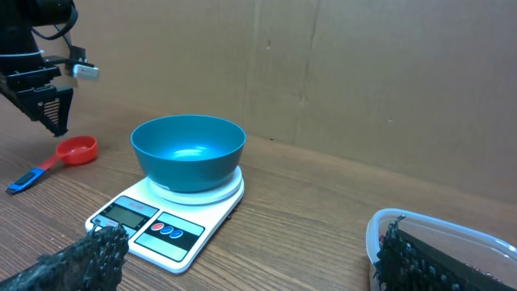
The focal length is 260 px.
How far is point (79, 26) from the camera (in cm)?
81.9
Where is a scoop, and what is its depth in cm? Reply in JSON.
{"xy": [77, 149], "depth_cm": 49.0}
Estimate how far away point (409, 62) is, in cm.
50.4
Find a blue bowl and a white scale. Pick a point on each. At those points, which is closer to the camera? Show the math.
Blue bowl: pixel (187, 145), depth ~ 45.9 cm
White scale: pixel (171, 221), depth ~ 34.0 cm
Comparison: 34.0 < 45.9
Closer to the camera: white scale
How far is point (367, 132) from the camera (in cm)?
57.8
